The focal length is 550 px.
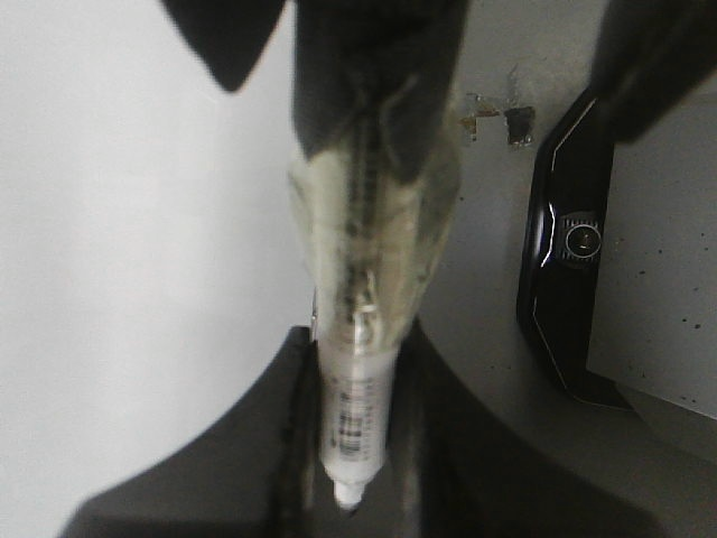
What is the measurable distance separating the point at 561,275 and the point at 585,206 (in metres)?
0.11

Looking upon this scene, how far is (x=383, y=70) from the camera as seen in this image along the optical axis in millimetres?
66

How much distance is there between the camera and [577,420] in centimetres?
101.0

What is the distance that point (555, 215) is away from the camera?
90.3 cm

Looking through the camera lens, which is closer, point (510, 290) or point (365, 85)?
point (365, 85)

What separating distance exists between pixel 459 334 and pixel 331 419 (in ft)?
3.16

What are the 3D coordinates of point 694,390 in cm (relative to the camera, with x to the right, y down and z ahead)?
(35.3, 15.5, 58.5)

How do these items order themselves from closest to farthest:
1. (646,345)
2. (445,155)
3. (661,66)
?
(661,66), (445,155), (646,345)

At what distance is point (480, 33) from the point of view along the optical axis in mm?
1009

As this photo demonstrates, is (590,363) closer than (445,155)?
No

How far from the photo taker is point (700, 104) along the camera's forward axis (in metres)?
0.62

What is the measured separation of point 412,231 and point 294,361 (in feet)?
0.11

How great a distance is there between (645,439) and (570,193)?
46.9 cm

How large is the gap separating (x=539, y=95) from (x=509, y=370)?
19.93 inches

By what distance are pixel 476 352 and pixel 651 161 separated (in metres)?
0.48

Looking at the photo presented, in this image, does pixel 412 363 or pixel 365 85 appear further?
pixel 412 363

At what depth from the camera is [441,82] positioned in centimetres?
7.0

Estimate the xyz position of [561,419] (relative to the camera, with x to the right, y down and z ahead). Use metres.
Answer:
(0.372, 0.323, 1.017)

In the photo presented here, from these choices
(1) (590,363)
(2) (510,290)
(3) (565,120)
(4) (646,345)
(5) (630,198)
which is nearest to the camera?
(4) (646,345)

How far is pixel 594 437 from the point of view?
1003 mm

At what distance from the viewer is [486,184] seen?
1017 millimetres

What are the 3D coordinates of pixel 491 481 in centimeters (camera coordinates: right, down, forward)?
(1.7, 3.0, 6.9)

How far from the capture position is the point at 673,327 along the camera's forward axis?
0.63 metres
